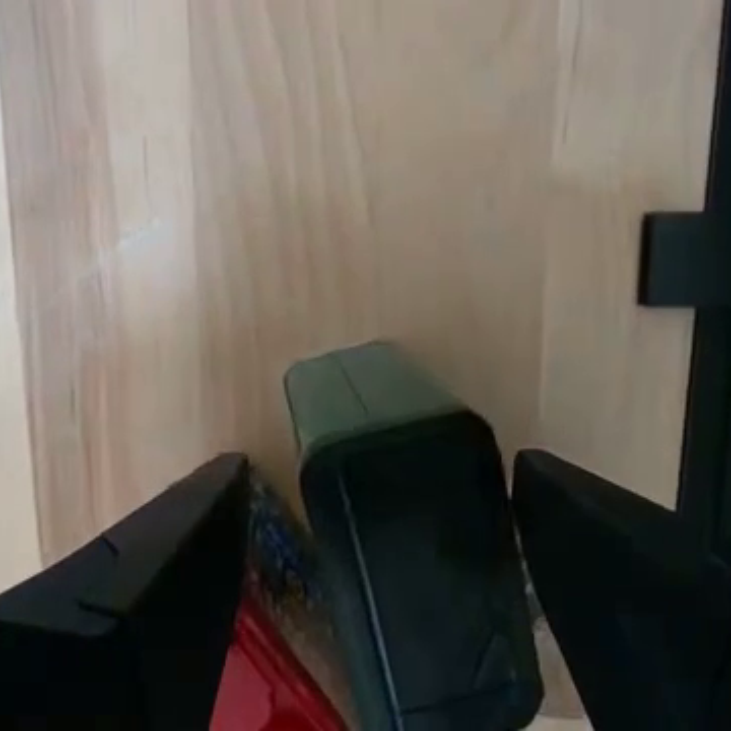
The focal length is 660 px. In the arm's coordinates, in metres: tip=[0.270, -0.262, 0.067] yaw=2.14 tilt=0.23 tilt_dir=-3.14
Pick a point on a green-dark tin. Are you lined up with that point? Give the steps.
Green-dark tin: pixel (399, 530)
Where the gripper would land: (372, 486)
Error right in the picture ≈ 0.001 m
Error up in the picture ≈ -0.003 m
Picture right, in the arm's axes = (cos(yaw), sin(yaw)) = (cos(2.14), sin(2.14)) = (-0.539, 0.842)
Picture up, in the arm's axes = (-sin(yaw), cos(yaw)) = (-0.842, -0.539)
Move = error right × picture right + error up × picture up = 0.001 × (-0.539, 0.842) + (-0.003) × (-0.842, -0.539) = (0.002, 0.002) m
Target = tip + move = (0.270, -0.262) + (0.002, 0.002) = (0.272, -0.260) m
Length of the move = √(0.002² + 0.002²) = 0.003 m
Lined up (within 0.02 m)? 0.003 < 0.02, so yes
